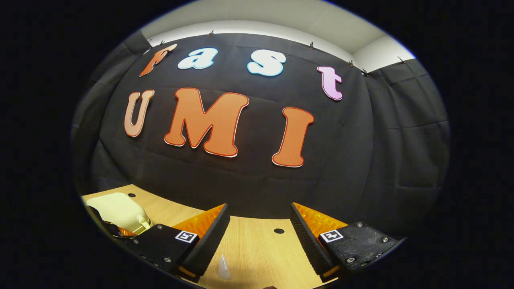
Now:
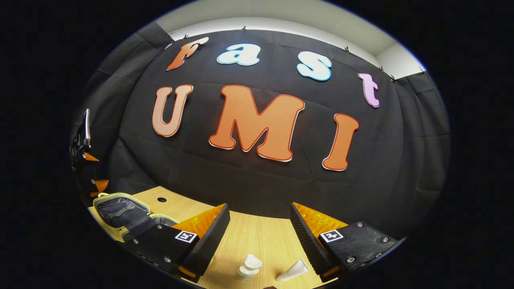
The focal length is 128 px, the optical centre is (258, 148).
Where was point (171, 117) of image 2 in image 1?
[137, 119]
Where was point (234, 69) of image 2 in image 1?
[190, 73]
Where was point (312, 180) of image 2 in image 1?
[263, 176]
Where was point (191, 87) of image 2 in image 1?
[152, 92]
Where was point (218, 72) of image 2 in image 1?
[176, 77]
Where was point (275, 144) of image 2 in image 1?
[219, 140]
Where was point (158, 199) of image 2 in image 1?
[128, 194]
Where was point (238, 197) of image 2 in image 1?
[195, 194]
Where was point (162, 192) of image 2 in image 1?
[133, 189]
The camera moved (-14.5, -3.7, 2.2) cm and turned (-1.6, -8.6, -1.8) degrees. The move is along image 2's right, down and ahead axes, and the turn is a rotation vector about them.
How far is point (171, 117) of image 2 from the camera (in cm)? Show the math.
In image 1: (137, 119)
Lens distortion: too large to triangulate
Estimated depth ≈ 49.7 cm
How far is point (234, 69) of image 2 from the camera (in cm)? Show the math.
In image 1: (190, 73)
Lens distortion: too large to triangulate
Estimated depth ≈ 48.6 cm
